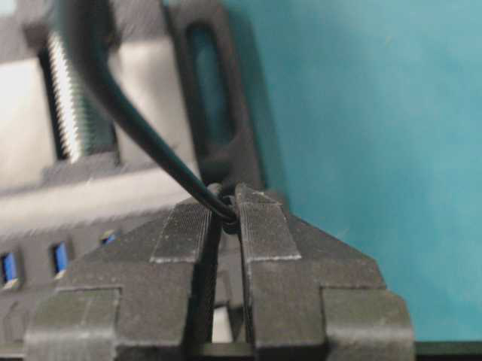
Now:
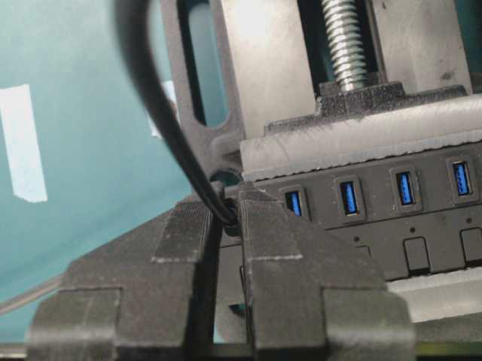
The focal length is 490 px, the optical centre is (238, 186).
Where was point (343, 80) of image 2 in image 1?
[68, 154]
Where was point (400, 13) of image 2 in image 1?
[133, 93]
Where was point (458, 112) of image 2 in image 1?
[157, 181]
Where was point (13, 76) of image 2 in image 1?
out of view
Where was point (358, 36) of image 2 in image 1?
[85, 112]
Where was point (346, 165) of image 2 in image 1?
[56, 230]
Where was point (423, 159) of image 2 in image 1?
[126, 224]
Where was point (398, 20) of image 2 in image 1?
[131, 99]
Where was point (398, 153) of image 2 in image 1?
[105, 218]
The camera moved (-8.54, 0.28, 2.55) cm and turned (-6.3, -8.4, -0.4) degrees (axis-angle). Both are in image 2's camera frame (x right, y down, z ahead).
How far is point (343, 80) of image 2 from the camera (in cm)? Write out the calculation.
In image 1: (68, 154)
Lens distortion: small
Corrected for the turn = (68, 154) rotated by (6.3, 8.4, 0.4) degrees = (144, 101)
Shift in x = 144 - 343 = -199 px
Pixels from centre = 144 - 238 = -94 px
Depth = (focal length * move right - pixels from centre * move ahead) / shift = (490 * (-8.54) - (-94) * 2.55) / (-199) = (-4184.6 - (-239.7)) / (-199) = -3944.9 / (-199) = 19.8 cm
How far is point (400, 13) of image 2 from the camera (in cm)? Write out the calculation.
In image 1: (133, 93)
Lens distortion: small
Corrected for the turn = (133, 93) rotated by (6.3, 8.4, 0.4) degrees = (205, 38)
Shift in x = 205 - 400 = -195 px
Pixels from centre = 205 - 238 = -33 px
Depth = (focal length * move right - pixels from centre * move ahead) / shift = (490 * (-8.54) - (-33) * 2.55) / (-195) = (-4184.6 - (-84.15)) / (-195) = -4100.45 / (-195) = 21.0 cm
